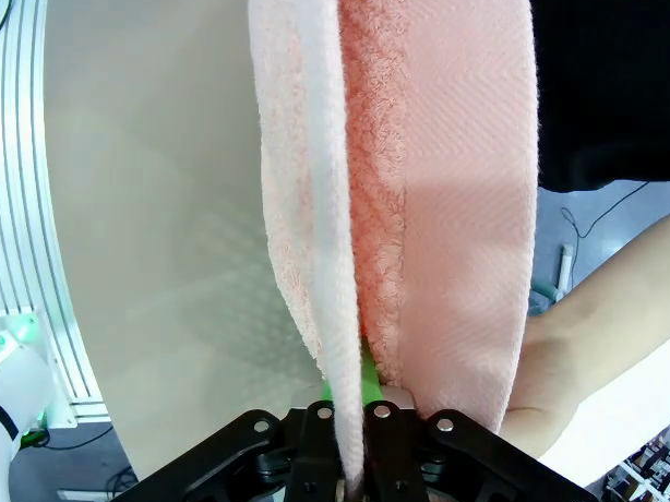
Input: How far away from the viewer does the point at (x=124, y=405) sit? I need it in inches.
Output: 18.7 inches
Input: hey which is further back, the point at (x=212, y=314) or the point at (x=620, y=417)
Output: the point at (x=620, y=417)
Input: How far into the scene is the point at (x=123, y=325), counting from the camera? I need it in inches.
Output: 17.7 inches
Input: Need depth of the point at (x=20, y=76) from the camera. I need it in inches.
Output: 17.2 inches
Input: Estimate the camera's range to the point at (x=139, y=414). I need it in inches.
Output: 19.1 inches
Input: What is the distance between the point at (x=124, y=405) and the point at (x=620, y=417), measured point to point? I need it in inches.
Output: 49.3 inches
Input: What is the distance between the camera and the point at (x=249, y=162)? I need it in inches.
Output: 17.5 inches
